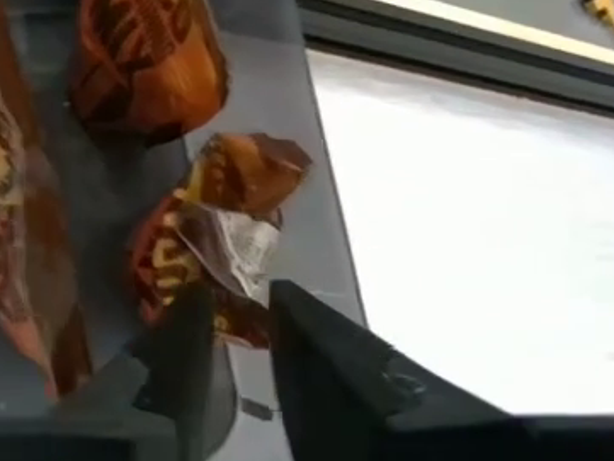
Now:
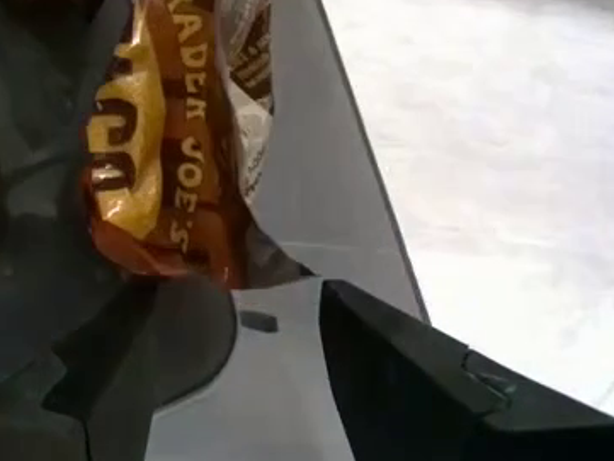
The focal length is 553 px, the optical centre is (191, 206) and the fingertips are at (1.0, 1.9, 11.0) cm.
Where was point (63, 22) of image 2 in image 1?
[125, 142]
